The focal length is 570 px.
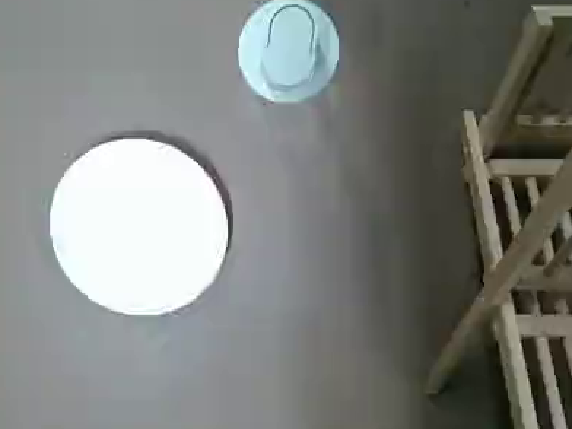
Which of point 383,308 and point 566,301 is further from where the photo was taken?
point 383,308

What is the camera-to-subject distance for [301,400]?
2.069ft

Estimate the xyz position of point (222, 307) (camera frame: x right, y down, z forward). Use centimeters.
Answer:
(-7.0, 10.1, 61.0)

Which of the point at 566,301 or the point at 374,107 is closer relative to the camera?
the point at 566,301

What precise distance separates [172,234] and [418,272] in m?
0.262

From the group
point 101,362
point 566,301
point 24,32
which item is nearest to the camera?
point 566,301

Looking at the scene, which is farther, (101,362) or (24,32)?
(101,362)

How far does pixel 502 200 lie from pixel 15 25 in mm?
500

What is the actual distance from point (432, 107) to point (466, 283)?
187 millimetres

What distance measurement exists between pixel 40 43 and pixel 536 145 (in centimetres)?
49.4

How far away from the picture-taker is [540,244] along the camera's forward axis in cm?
40.2

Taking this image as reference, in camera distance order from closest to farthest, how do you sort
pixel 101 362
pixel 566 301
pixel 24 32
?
pixel 566 301 → pixel 24 32 → pixel 101 362

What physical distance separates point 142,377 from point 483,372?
381mm

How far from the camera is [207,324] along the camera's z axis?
613 millimetres

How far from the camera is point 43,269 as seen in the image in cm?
59.6

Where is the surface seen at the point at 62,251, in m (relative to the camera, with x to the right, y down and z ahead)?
(-0.240, 0.039, 0.587)

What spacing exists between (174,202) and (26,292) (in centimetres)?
19.7

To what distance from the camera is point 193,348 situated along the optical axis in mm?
617

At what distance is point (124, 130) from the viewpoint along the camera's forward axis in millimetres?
575

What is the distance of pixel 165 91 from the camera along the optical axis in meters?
0.571

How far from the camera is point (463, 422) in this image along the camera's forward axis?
0.641 metres

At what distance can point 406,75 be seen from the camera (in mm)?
578

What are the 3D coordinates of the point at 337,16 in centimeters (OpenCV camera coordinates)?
(4.8, -18.8, 56.7)
